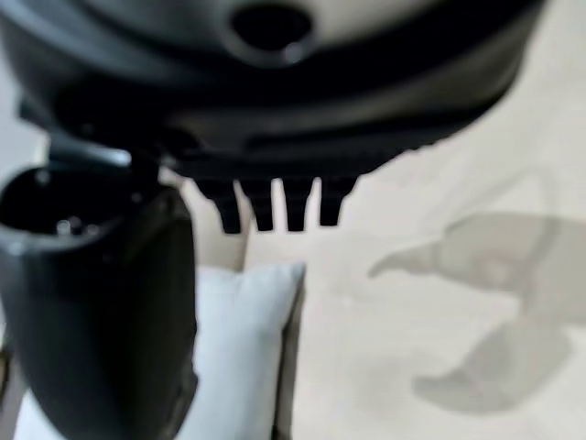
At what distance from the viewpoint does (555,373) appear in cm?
19.0

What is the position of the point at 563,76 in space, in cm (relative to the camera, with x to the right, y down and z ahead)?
(21.6, -12.2, 21.3)

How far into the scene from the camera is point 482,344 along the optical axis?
229 millimetres

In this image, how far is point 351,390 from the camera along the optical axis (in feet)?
1.081

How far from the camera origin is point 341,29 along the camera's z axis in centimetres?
4.4

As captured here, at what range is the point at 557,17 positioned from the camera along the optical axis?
0.221 metres

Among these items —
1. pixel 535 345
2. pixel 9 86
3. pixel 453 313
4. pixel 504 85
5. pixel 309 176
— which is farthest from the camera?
pixel 9 86

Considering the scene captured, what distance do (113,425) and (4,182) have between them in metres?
0.076

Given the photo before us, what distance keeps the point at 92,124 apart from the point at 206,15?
3.3 centimetres

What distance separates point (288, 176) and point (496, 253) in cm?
23.3

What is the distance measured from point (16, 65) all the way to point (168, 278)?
0.058 meters

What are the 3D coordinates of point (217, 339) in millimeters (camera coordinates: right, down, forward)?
(-107, 157, 392)

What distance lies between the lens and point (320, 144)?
6.5 centimetres

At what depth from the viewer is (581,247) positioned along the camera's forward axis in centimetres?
19.1

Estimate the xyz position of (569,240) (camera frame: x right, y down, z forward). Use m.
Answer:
(0.201, 0.008, 0.197)

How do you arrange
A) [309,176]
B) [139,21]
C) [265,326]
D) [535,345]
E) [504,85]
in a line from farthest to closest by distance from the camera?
1. [265,326]
2. [535,345]
3. [309,176]
4. [504,85]
5. [139,21]

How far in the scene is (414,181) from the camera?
30.6 cm

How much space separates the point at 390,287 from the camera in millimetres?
308

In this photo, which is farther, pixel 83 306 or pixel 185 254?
pixel 185 254

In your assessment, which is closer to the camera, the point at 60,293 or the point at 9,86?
the point at 60,293

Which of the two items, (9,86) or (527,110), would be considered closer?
(527,110)

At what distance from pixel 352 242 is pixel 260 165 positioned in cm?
30.7

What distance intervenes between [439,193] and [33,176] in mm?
303
